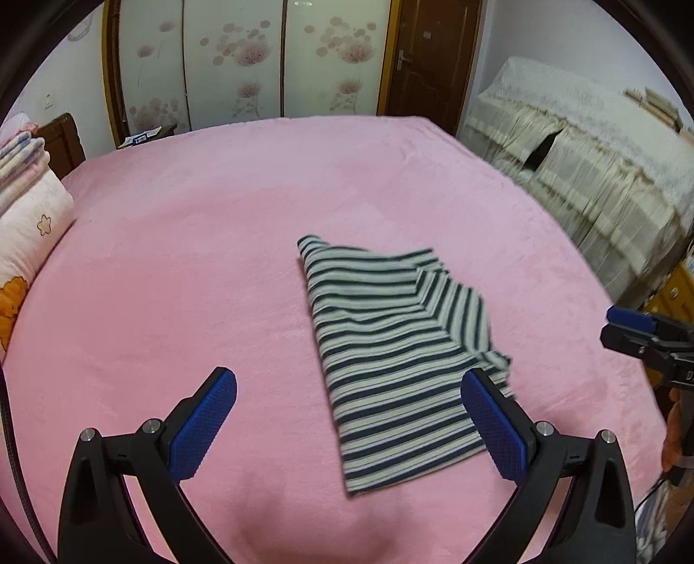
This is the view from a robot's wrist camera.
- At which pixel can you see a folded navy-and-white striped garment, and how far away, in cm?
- (389, 347), 29.9 centimeters
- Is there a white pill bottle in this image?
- no
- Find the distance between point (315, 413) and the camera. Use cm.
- about 26.9 centimeters
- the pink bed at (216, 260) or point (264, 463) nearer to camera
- point (264, 463)
